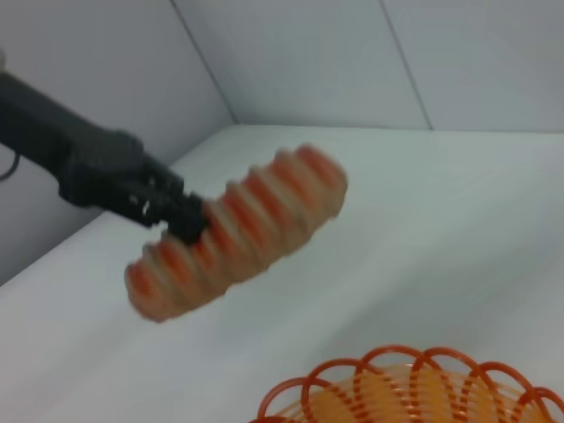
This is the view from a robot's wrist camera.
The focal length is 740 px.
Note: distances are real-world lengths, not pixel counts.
Operator: Please compute the straight-line distance between pixel (x=530, y=232) and pixel (x=332, y=275).
Robot: 5.9 inches
Operator: Next, the distance between pixel (x=228, y=37) and pixel (x=27, y=297).
Robot: 15.0 inches
Operator: the depth at pixel (x=332, y=275)?
Robot: 22.2 inches
Operator: Tell me if pixel (x=27, y=297) is farther away than pixel (x=530, y=232).
Robot: yes
Operator: Tell me the distance between pixel (x=50, y=44) and pixel (x=11, y=324).
Robot: 13.5 inches
Operator: the depth at pixel (x=50, y=44)?
Robot: 36.0 inches
